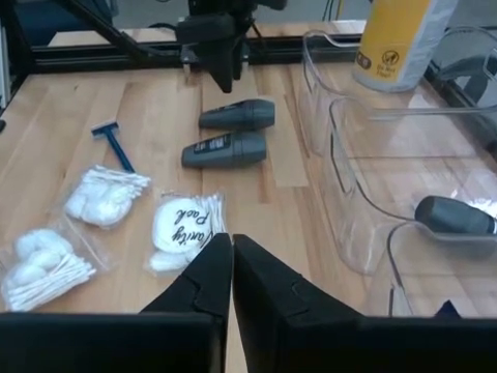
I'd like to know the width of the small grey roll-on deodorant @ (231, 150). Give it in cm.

4.1 centimeters.

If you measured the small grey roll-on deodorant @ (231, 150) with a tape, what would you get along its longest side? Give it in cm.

10.6 centimeters.

